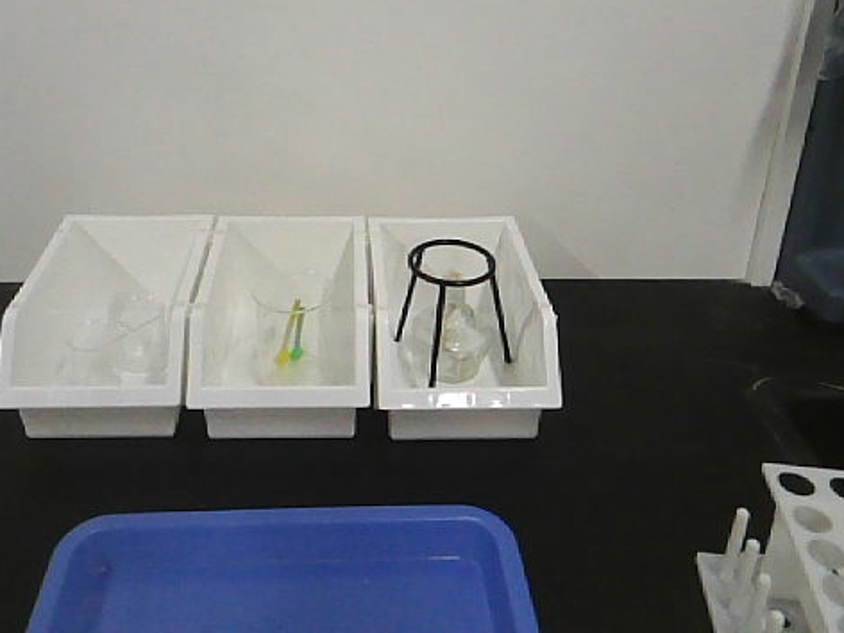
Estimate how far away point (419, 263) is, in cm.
93.3
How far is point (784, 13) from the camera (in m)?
0.902
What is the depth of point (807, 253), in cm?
97.0
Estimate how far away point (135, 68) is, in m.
0.914
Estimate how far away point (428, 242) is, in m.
0.918
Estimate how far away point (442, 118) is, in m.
0.943
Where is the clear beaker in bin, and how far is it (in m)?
(288, 349), 0.859 m
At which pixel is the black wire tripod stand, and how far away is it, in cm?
(415, 270), 93.3 cm
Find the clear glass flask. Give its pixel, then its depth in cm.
(460, 326), 85.0 cm
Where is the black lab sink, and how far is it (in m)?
(784, 428), 0.789 m
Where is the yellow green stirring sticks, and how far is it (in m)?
(292, 349), 0.858 m
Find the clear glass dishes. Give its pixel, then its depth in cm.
(127, 346), 87.7 cm
